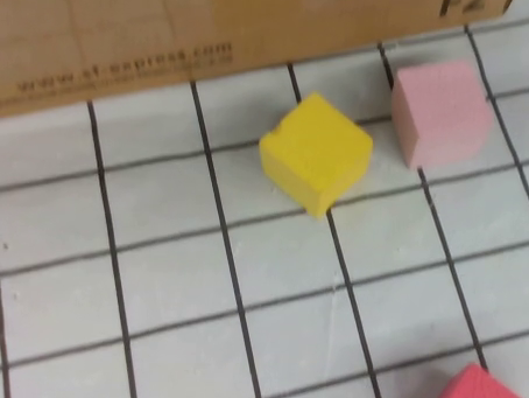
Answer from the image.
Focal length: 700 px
1. For a 1 inch opening, is the pink cube located at column 444, row 119 narrow enough? Format: JSON
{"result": false}
